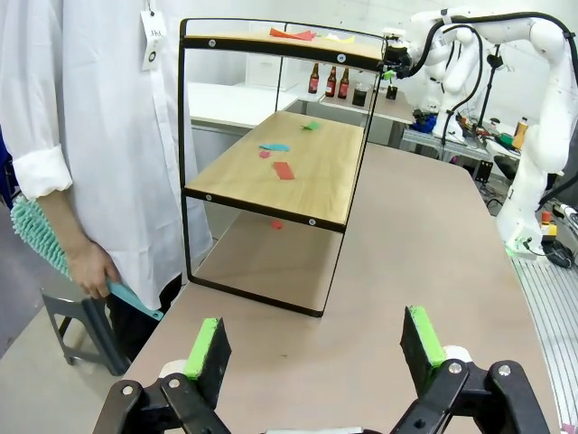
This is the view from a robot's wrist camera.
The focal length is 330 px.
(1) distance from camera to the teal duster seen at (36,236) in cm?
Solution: Close to 53.2 cm.
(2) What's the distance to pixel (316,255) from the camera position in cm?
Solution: It's about 56.6 cm away.
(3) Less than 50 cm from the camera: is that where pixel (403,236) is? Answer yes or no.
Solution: no
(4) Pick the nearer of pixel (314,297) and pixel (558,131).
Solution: The nearer one is pixel (314,297).
